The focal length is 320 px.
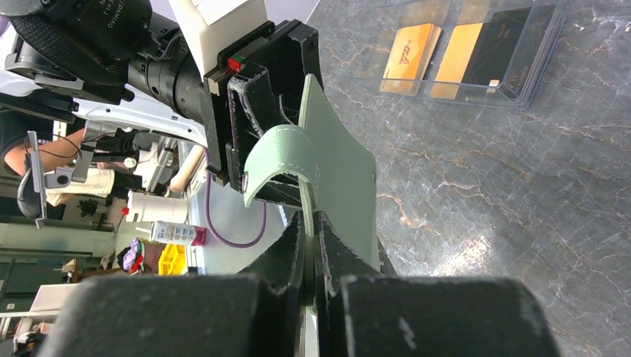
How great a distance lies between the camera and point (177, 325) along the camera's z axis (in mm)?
30

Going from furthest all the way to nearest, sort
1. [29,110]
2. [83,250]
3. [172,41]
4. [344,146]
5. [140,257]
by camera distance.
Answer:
[83,250] > [140,257] > [29,110] > [172,41] > [344,146]

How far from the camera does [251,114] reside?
17.2 cm

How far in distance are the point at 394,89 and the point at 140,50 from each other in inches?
12.15

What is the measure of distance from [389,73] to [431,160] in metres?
0.137

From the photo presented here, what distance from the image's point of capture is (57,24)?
0.523 ft

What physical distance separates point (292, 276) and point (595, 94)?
0.316 metres

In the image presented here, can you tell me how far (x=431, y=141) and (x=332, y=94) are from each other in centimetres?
22.3

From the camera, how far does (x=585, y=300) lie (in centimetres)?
24.2

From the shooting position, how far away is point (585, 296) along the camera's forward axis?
0.796 feet

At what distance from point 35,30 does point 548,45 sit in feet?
1.239

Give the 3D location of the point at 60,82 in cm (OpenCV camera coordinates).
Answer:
(-18.5, -7.1, 23.2)

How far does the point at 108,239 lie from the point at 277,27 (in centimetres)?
596.0

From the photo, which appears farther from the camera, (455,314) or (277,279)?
(277,279)

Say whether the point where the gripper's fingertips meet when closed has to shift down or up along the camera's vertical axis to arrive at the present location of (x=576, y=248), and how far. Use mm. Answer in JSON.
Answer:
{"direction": "down", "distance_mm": 38}

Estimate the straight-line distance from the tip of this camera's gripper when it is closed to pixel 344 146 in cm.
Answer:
4.7

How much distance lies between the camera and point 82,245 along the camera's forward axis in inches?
191.76

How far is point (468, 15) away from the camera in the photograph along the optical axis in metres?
0.370

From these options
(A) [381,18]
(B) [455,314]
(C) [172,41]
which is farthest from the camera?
(A) [381,18]

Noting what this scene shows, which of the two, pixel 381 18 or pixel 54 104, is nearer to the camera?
pixel 54 104

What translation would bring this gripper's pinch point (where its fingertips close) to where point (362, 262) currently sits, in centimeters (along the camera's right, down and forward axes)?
(1.4, 0.5, -6.3)

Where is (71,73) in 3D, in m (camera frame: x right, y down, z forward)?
(-0.160, -0.071, 0.210)

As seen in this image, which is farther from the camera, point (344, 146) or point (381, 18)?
point (381, 18)

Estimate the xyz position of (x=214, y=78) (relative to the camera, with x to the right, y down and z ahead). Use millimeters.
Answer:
(-52, -54, 169)

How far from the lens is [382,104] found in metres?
0.449

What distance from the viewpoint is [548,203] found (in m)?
0.273

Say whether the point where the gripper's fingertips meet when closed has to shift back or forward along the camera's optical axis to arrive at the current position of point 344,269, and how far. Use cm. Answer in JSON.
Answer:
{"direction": "back", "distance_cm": 6.9}
